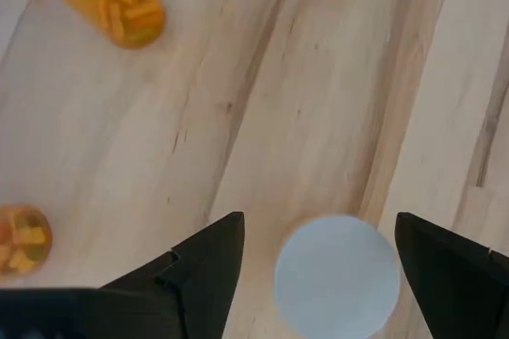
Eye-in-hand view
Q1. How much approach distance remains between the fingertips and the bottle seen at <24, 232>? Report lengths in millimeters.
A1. 39

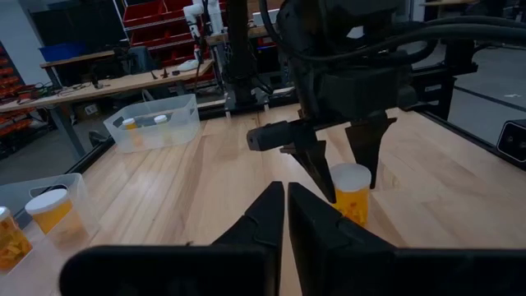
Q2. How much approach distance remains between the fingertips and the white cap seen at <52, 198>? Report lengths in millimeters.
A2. 190

